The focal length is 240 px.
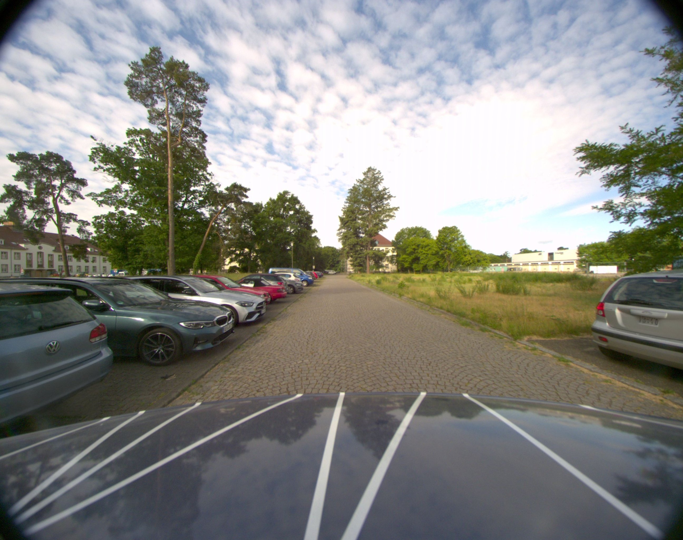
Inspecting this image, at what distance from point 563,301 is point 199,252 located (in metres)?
51.0

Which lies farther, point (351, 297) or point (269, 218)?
point (269, 218)

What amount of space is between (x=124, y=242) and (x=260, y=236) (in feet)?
113

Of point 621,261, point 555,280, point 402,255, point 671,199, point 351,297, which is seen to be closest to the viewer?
point 671,199

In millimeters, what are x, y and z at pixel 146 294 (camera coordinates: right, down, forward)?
(-4369, 475, 5322)

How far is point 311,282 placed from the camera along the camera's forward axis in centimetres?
2502

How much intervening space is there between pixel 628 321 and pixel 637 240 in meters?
5.85

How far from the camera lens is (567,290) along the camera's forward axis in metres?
15.0

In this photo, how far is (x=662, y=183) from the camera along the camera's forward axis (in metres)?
6.05

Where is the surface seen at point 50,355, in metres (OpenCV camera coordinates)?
(-2.76, 0.78, 2.26)

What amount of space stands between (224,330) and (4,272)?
116232 mm

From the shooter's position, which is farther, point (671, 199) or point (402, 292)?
point (402, 292)

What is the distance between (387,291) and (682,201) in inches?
547

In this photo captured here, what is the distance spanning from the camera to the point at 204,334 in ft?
14.2

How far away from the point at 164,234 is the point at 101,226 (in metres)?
27.7

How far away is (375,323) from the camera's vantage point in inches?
296

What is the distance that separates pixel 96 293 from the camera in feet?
14.3

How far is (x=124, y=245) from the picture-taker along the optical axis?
59.3 metres

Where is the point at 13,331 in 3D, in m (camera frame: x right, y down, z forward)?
(-3.30, 0.58, 2.41)

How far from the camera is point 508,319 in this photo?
689cm

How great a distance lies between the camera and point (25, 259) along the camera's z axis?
74.8 m

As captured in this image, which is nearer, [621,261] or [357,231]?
[621,261]

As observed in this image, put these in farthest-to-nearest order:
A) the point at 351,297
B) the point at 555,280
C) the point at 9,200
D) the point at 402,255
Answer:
1. the point at 402,255
2. the point at 9,200
3. the point at 555,280
4. the point at 351,297
